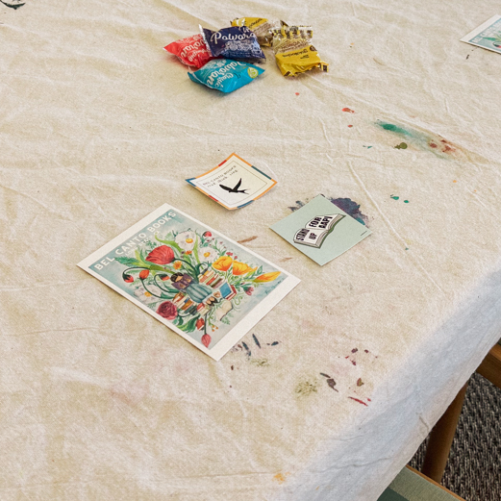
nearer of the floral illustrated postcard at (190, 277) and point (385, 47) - the floral illustrated postcard at (190, 277)
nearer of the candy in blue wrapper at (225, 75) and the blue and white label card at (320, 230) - the blue and white label card
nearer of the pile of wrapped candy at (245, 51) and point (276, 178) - point (276, 178)
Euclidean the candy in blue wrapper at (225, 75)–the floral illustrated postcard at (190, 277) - 34 centimetres
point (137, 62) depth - 110 centimetres
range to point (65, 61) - 109 centimetres
